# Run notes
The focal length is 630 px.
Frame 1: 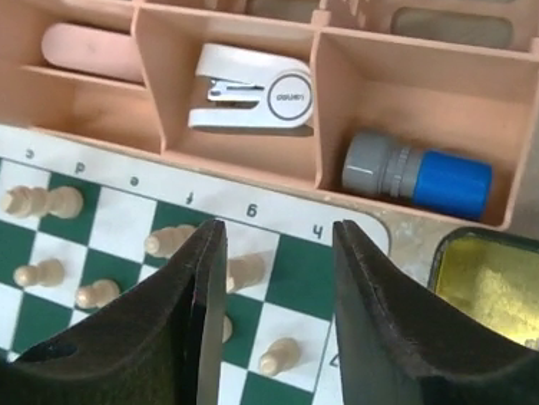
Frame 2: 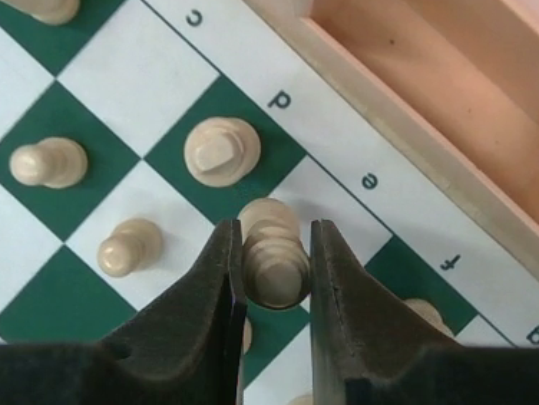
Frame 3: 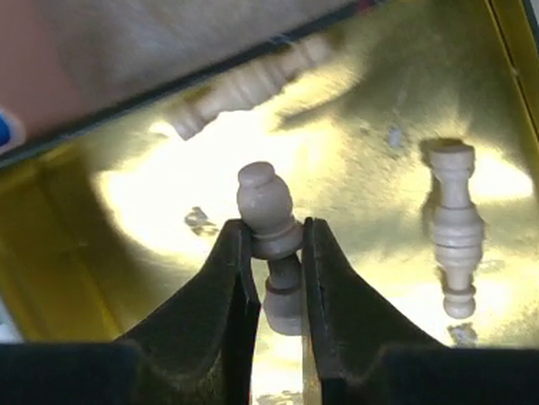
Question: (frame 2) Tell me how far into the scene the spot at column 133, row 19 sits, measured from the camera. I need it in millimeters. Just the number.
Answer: 192

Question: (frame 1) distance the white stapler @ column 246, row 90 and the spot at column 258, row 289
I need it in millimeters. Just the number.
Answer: 107

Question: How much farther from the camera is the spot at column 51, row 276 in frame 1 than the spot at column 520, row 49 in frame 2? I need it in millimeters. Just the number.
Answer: 218

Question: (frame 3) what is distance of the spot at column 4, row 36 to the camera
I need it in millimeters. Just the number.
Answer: 194

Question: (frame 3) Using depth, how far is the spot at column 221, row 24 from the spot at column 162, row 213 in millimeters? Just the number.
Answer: 72

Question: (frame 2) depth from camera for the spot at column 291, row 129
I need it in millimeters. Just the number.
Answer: 194

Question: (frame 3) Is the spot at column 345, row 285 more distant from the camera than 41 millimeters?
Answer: Yes.

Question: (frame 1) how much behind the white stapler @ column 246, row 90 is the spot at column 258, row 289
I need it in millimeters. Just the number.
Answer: 47

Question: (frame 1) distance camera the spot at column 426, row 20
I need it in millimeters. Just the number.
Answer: 302

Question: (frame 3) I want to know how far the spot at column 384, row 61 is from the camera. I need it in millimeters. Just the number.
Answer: 202

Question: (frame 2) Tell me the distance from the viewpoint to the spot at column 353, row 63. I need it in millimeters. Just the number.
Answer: 153

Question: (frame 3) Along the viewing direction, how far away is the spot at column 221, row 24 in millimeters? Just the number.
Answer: 210

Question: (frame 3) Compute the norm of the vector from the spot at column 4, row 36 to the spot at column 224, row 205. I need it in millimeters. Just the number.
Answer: 91

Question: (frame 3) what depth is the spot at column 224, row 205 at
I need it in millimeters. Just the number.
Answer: 226

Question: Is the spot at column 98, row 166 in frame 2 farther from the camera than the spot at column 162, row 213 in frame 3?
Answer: No.

